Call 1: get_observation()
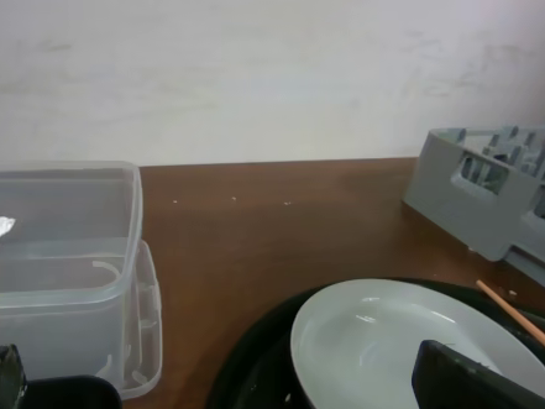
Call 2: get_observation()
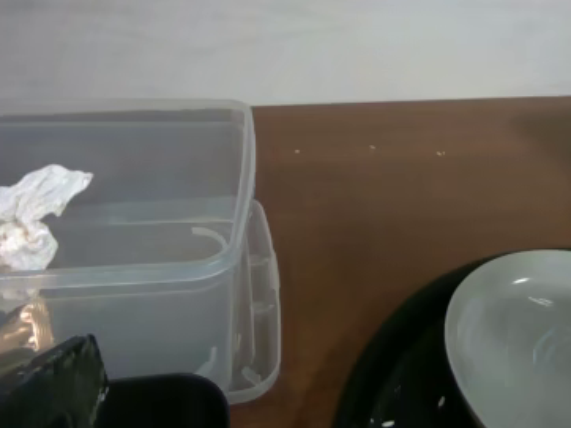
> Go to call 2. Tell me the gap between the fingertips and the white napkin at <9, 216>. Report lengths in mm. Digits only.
315
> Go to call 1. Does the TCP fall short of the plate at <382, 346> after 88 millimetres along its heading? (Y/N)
Y
